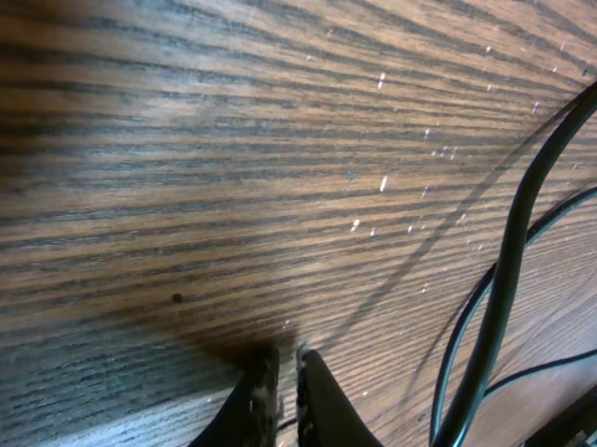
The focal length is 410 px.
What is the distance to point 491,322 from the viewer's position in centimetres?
9.0

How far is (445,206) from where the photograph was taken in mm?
106

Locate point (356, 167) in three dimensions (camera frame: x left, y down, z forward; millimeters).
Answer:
(-11, -11, 80)

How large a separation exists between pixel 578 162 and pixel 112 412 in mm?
158

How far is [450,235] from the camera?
0.114 meters

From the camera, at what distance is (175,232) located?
6.5 centimetres

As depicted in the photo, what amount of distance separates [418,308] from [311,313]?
0.045 m

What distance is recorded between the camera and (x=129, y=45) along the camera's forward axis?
0.160ft

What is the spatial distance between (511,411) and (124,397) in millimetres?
292

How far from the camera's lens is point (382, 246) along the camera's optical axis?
0.099m

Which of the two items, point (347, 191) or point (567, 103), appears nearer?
point (347, 191)

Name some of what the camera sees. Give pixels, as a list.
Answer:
- black cable (514, 236)

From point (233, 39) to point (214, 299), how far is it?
0.046m

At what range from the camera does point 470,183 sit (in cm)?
10.7

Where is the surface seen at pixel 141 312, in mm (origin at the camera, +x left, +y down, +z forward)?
(27, 15, 68)

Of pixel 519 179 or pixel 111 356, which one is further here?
pixel 519 179

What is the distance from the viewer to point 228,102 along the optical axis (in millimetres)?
59

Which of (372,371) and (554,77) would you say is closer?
(554,77)
